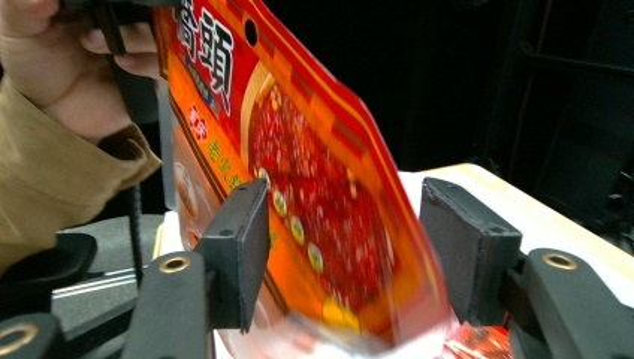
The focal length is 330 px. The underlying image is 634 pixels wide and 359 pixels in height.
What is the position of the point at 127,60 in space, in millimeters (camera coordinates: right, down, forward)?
(-120, -76, 206)

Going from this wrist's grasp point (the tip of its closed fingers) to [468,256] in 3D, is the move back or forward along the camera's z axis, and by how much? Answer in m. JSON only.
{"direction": "back", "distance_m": 0.035}

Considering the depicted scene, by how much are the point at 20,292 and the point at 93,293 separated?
0.993 m

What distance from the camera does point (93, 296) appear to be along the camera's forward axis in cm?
116.1

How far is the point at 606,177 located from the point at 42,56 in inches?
68.51

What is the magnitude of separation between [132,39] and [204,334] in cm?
20.6

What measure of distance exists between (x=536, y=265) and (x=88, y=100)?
286mm

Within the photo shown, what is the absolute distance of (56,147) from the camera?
24.6cm

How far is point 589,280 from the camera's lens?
61 mm

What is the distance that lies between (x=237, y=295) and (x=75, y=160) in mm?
257

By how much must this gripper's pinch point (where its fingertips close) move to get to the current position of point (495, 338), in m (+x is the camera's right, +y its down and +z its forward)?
(0.146, 0.132, 0.167)

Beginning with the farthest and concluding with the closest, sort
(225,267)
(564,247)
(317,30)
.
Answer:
(317,30) > (564,247) > (225,267)

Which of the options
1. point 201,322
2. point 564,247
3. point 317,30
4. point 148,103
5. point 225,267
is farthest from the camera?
point 317,30

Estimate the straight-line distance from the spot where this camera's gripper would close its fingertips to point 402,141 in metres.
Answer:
1.393

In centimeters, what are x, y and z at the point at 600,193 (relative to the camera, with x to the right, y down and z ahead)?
(117.4, 5.9, 133.4)

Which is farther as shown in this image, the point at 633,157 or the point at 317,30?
the point at 633,157

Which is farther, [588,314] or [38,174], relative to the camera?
[38,174]

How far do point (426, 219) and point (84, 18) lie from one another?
0.768 feet

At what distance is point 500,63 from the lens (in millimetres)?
1256

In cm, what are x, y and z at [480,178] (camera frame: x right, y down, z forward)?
(29.4, -0.1, 58.1)

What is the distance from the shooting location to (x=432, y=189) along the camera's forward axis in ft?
0.315

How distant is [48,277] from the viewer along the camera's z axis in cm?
36.2

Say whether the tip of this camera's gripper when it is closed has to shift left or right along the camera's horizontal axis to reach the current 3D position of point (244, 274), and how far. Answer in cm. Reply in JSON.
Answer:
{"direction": "left", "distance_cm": 2.5}

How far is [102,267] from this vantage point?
1.311m

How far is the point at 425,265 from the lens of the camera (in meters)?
0.082

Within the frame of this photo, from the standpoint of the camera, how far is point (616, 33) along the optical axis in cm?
114.3

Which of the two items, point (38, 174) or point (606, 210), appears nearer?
point (38, 174)
